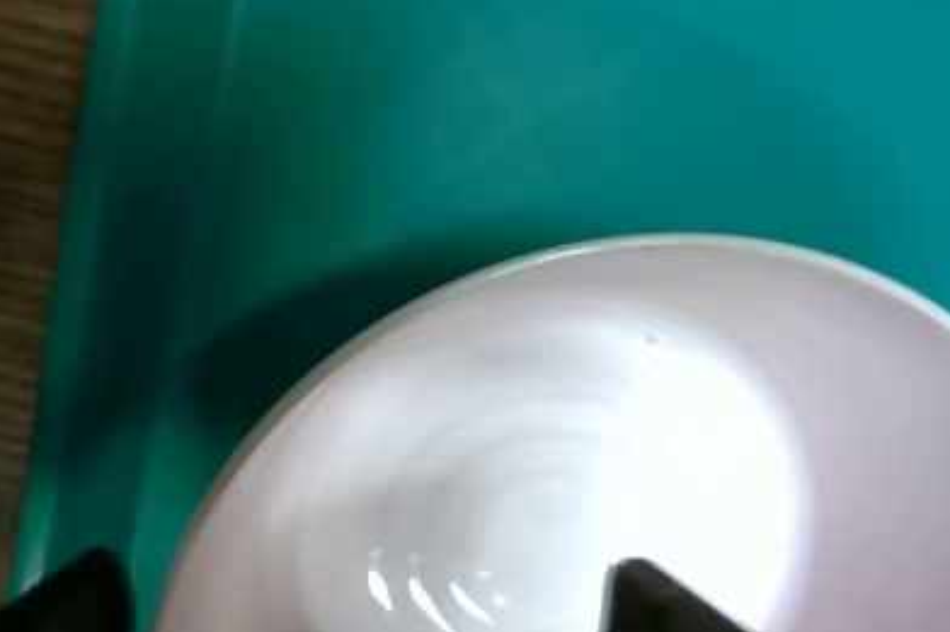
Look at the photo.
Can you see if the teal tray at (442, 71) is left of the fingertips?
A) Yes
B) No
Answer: B) No
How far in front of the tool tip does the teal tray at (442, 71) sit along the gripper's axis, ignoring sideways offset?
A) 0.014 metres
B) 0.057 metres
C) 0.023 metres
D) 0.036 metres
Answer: B) 0.057 metres
